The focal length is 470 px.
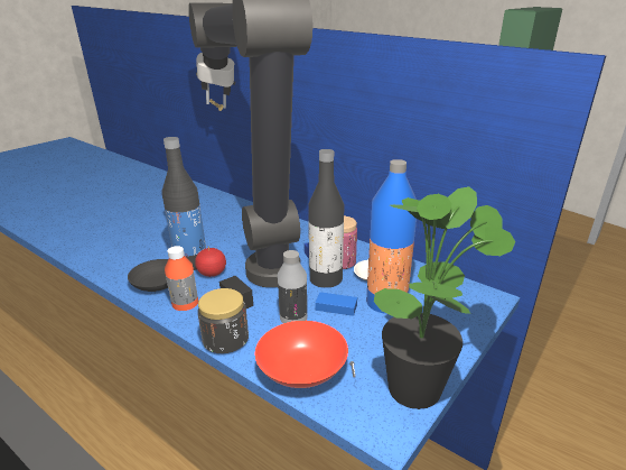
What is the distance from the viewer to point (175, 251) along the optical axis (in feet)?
3.077

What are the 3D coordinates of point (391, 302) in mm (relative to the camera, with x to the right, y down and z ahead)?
(114, 98, 665)

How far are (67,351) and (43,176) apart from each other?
78.0 centimetres

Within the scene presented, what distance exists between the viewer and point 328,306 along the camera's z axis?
0.960 meters

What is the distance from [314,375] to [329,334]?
8.2 centimetres

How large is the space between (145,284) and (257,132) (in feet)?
1.454

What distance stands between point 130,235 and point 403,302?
2.877 ft

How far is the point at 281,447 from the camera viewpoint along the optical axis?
1563mm

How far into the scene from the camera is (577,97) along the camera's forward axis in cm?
92.4

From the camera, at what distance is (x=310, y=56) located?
4.286 feet

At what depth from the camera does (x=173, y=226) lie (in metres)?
1.068

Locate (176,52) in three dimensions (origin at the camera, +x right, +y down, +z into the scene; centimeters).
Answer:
(-45.7, -61.1, 165.4)

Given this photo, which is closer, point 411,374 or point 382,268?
point 411,374

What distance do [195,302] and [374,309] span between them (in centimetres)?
37.4

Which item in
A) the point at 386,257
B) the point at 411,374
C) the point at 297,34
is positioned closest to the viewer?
the point at 411,374

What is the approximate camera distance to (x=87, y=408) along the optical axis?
1.736m

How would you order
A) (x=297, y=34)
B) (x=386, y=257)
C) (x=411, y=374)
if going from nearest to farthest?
(x=411, y=374) < (x=297, y=34) < (x=386, y=257)

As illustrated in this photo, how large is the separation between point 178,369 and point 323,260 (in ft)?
3.802

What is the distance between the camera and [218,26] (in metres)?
0.980

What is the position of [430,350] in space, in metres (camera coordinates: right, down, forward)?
(0.179, 0.176, 0.693)

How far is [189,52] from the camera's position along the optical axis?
1611 mm
